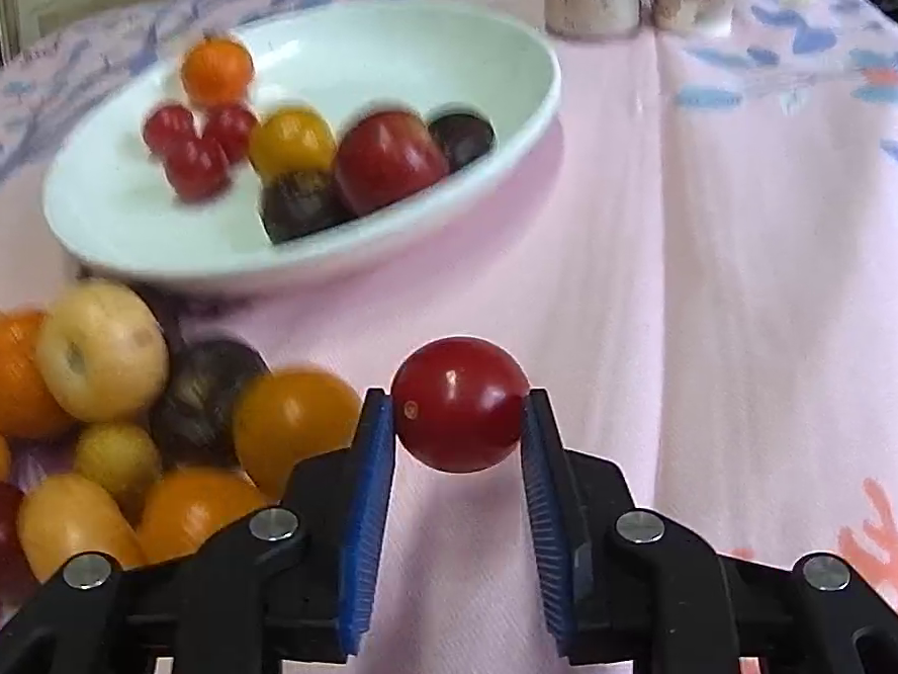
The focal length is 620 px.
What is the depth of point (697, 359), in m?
0.18
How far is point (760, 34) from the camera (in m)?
0.35
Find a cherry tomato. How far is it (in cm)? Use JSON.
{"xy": [461, 402], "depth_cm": 12.4}
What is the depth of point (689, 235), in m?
0.22
